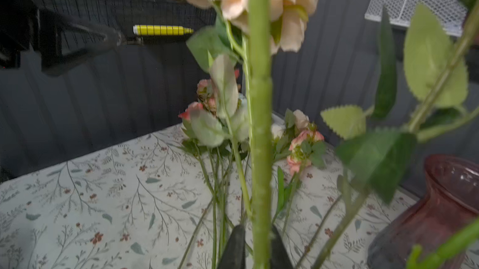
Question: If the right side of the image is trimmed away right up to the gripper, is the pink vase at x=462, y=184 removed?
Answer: Yes.

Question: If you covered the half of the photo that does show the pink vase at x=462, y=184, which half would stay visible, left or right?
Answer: Left.

